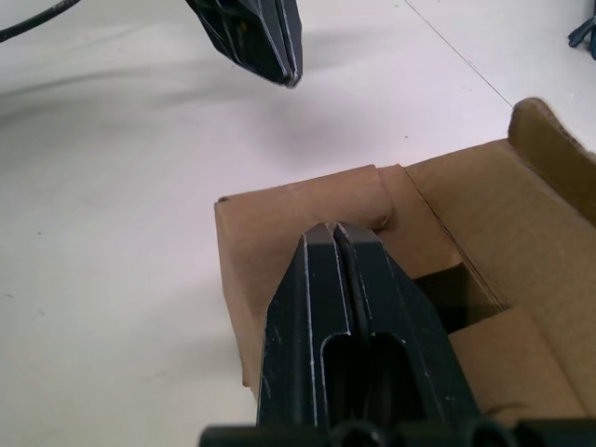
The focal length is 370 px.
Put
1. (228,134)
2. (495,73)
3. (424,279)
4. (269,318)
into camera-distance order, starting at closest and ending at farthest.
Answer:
1. (269,318)
2. (424,279)
3. (228,134)
4. (495,73)

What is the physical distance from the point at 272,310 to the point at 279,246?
0.134ft

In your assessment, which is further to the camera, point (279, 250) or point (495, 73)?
point (495, 73)

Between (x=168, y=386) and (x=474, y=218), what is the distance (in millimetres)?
117

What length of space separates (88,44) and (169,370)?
0.209 m

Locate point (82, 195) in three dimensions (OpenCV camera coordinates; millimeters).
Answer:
(-103, -13, 174)

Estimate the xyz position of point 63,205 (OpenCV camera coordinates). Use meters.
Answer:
(-0.109, -0.008, 0.170)

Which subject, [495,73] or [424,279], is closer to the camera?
[424,279]

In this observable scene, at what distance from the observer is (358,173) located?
12.0 centimetres

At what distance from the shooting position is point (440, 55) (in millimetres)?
294

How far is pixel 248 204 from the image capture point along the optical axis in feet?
0.376

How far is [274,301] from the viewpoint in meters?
0.067

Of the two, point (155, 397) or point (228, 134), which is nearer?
point (155, 397)

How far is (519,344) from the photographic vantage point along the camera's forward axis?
0.263 feet

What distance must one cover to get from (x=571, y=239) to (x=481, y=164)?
3.5 cm

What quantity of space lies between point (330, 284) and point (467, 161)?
0.269 ft

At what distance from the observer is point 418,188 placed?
0.386 ft

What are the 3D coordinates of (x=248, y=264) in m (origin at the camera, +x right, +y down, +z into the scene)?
(-0.014, 0.012, 0.102)

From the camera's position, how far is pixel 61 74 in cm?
21.3

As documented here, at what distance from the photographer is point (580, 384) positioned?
0.253 ft

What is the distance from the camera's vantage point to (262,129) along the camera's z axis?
210 millimetres

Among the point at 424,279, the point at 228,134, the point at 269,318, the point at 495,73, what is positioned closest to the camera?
the point at 269,318

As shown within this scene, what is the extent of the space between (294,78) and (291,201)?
0.038 m
